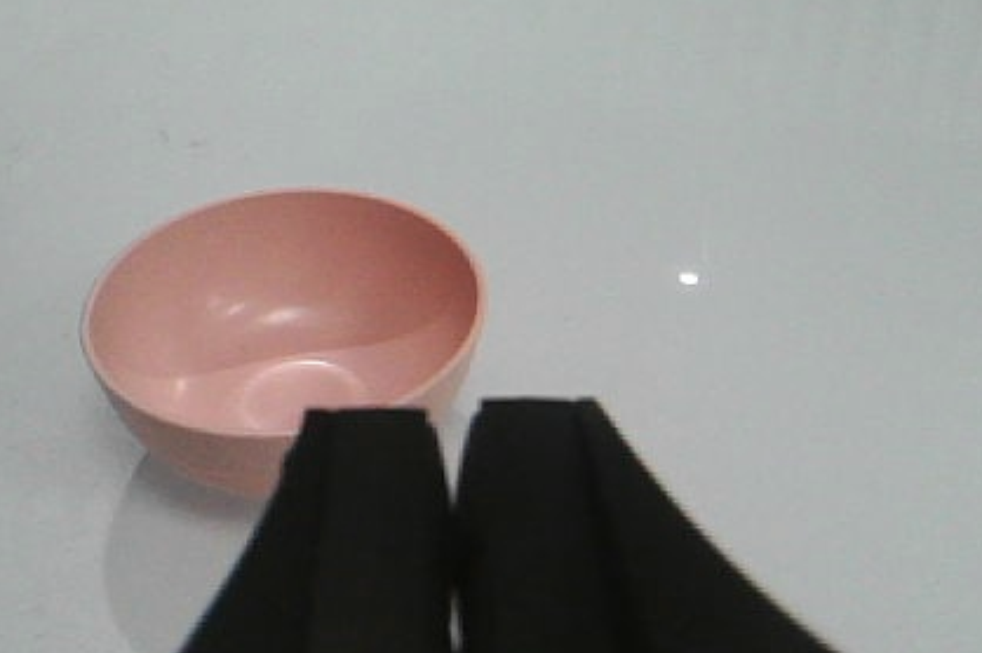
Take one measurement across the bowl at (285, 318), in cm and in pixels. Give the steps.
Real span ≈ 13.2 cm
Opposite edges: (112, 402), (469, 251)
Apparent span = √((469 − 112)² + (402 − 251)²) = 388 px
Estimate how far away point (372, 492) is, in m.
0.10
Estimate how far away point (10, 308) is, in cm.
47.6
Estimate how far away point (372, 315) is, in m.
0.44
